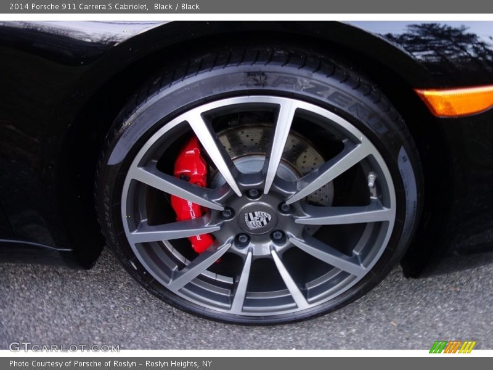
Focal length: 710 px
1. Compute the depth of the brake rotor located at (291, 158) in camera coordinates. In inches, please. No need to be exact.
Roughly 58 in
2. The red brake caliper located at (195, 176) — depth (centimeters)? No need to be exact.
Roughly 148 cm
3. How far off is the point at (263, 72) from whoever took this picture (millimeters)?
Roughly 1307 mm
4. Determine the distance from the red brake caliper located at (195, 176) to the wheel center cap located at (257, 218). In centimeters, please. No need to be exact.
Roughly 16 cm
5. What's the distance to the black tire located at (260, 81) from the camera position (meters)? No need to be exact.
Roughly 1.31 m
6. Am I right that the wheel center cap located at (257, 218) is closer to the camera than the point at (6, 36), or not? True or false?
False
